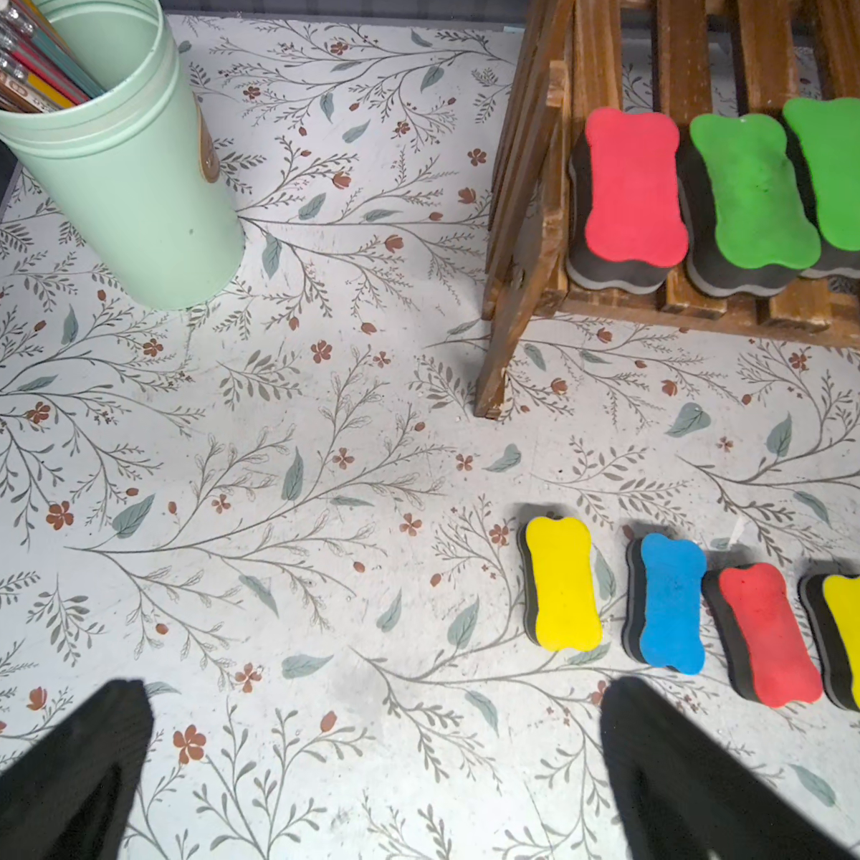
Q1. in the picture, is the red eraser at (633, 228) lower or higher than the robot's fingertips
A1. higher

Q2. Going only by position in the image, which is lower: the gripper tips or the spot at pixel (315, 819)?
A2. the spot at pixel (315, 819)

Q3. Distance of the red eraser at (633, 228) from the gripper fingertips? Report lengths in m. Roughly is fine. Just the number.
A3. 0.18

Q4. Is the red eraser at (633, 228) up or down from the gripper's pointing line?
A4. up

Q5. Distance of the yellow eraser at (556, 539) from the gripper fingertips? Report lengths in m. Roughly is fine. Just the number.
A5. 0.23

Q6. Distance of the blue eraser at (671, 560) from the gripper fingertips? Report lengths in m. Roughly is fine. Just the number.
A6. 0.27

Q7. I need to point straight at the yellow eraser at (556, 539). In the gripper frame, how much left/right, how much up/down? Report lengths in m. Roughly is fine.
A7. right by 0.12, down by 0.10

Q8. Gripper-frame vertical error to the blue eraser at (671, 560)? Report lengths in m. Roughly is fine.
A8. down by 0.11

